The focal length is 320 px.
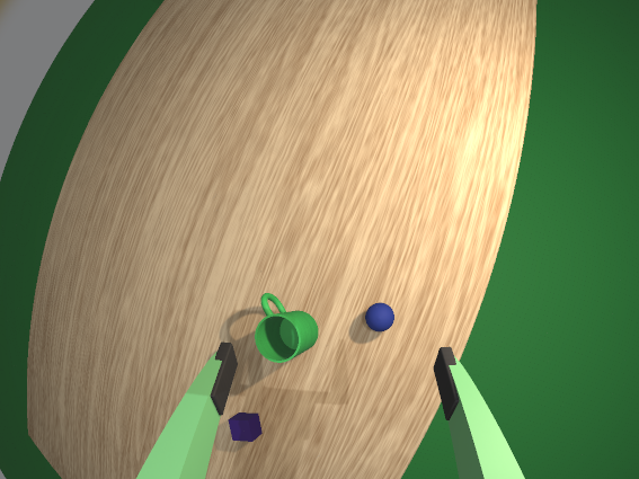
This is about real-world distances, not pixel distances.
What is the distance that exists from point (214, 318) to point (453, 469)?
126.0cm

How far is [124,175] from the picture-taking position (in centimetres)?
66.8

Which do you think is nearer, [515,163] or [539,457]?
[515,163]

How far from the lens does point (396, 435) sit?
1.419ft

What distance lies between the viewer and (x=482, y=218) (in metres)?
0.455

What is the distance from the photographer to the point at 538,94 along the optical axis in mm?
1221

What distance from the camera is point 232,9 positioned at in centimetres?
68.3

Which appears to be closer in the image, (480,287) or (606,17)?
(480,287)

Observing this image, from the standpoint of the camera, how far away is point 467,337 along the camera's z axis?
1.420 feet

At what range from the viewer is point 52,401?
2.150 feet

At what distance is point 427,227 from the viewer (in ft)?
1.561

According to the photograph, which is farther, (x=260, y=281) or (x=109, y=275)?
(x=109, y=275)

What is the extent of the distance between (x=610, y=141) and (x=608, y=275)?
26.86 inches

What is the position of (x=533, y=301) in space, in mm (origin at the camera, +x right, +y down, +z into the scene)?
(882, 250, 1104)

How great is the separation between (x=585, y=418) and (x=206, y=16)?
208.4 centimetres

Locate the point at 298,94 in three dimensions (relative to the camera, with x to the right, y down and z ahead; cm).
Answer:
(-4.3, -28.0, 57.5)

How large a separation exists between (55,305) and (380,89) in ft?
3.231
